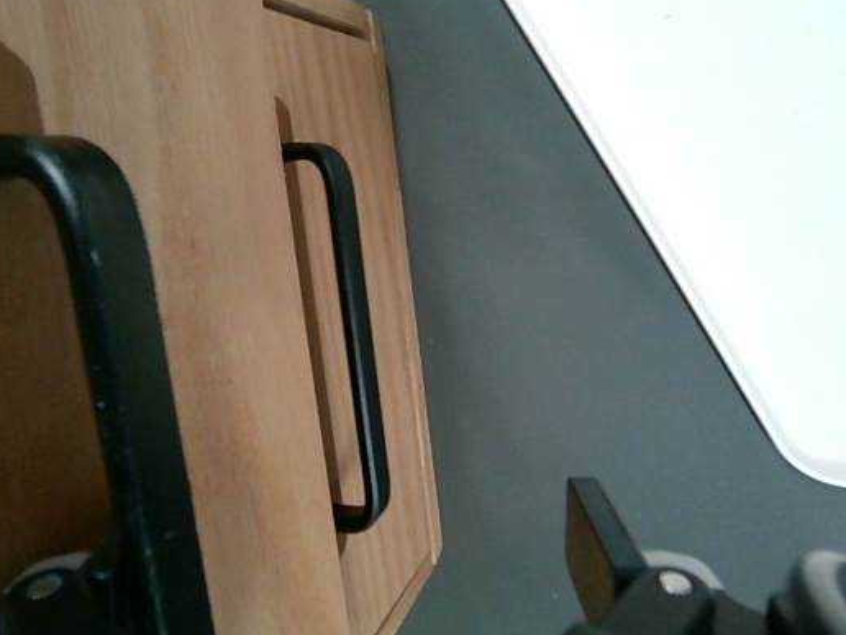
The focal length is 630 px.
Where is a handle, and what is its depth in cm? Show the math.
Position in the image: (82, 186)
Opposite edges: (21, 137), (207, 599)
Span in the image = √((207 − 21)² + (599 − 137)²) = 498 px
Physical span ≈ 9.5 cm
Distance = focal length × physical span ÷ span in the image = 630 × 9.5 ÷ 498 = 12.0 cm
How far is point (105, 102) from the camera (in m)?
0.164
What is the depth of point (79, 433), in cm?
14.5
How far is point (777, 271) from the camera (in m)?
0.311
